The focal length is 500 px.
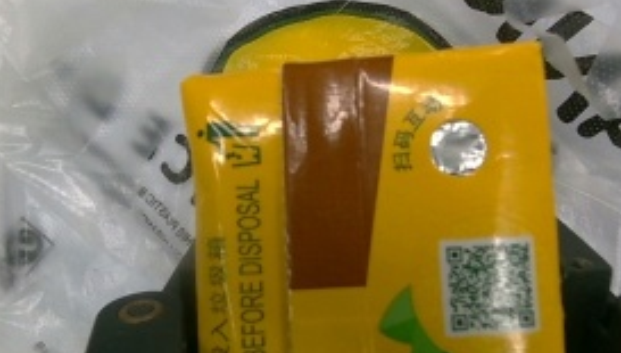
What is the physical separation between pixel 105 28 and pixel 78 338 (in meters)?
0.099

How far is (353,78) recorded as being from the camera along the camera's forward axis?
0.069 m

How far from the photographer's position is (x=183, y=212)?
158 millimetres

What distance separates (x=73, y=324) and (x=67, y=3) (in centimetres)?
10.2

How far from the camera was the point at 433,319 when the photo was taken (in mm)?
65

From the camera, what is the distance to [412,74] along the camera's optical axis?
69mm

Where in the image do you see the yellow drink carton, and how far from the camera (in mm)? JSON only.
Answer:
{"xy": [374, 267], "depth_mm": 66}

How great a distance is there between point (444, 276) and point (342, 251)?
0.047 ft

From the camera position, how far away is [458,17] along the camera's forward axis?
15.5 cm

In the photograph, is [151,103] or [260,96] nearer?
[260,96]

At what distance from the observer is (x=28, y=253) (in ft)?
0.537

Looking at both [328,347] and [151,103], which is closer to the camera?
[328,347]

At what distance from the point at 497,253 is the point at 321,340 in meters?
0.027

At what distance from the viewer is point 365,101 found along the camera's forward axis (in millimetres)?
69

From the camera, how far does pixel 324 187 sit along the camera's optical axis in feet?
0.224

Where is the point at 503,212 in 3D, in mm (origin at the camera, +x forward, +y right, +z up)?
(66, 26, -5)

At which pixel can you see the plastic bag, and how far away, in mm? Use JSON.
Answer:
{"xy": [12, 108], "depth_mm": 163}

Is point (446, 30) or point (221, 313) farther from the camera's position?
point (446, 30)

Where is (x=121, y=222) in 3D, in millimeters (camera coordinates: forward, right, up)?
(161, -60, -15)
